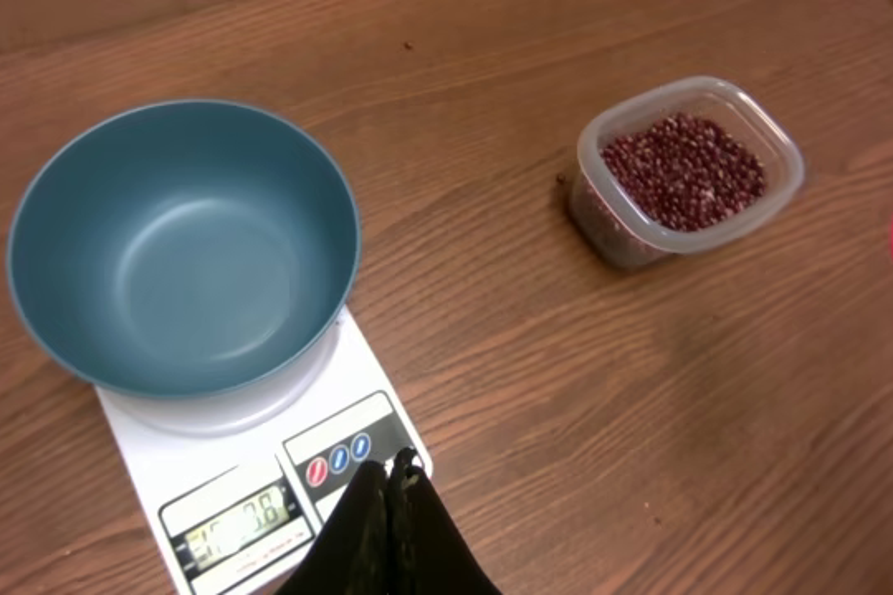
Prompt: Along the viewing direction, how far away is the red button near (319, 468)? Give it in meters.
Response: I'd estimate 0.306 metres.

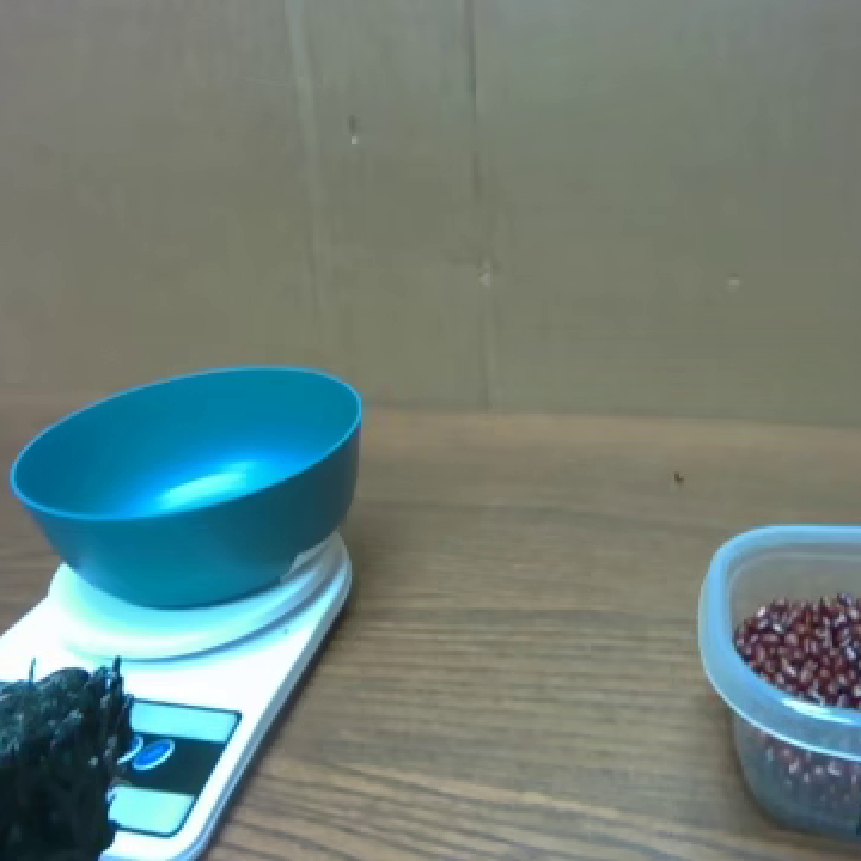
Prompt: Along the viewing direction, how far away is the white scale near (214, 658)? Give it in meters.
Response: I'd estimate 0.350 metres.

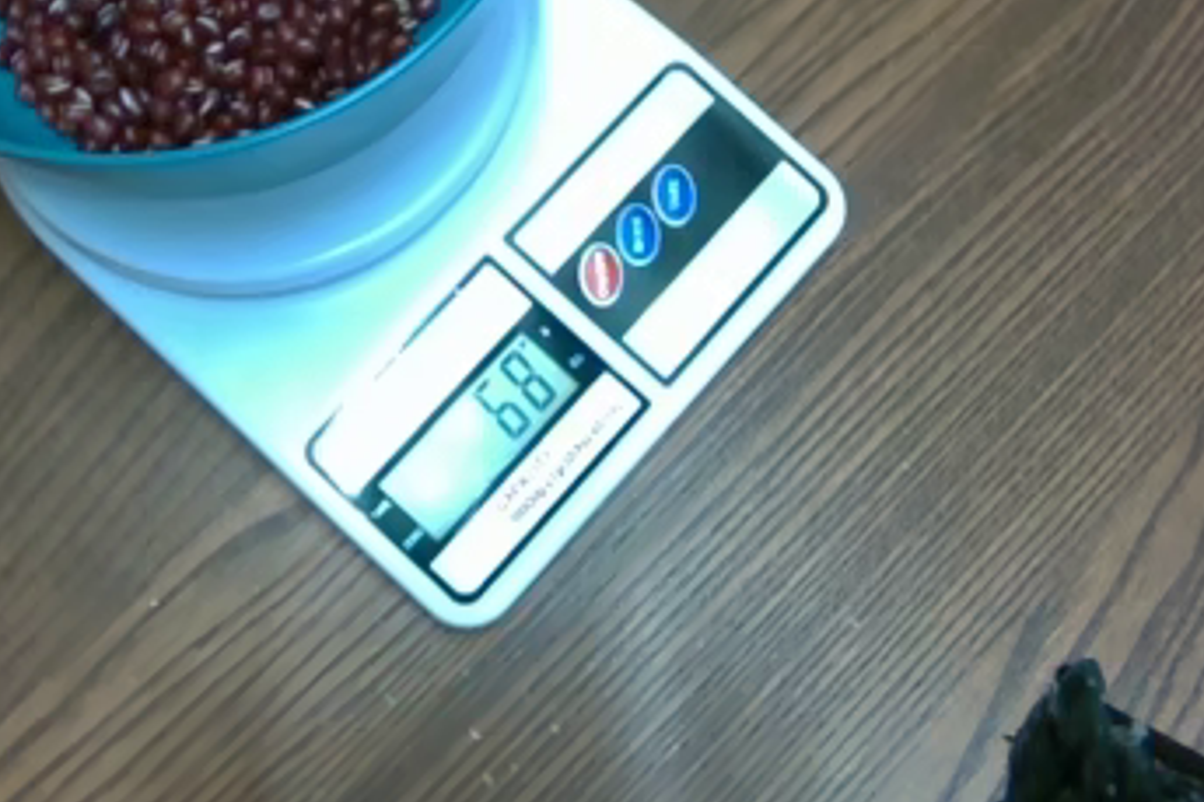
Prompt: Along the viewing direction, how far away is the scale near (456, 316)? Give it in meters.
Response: I'd estimate 0.282 metres.

